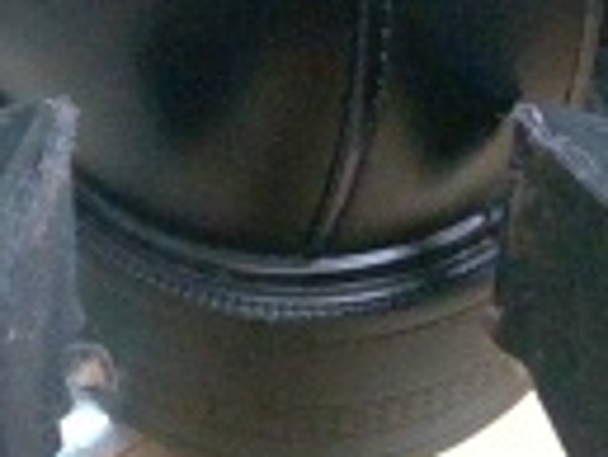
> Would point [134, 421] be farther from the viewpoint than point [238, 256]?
Yes
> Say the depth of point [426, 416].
Depth: 140 millimeters.
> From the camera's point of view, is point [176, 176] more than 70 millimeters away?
Yes
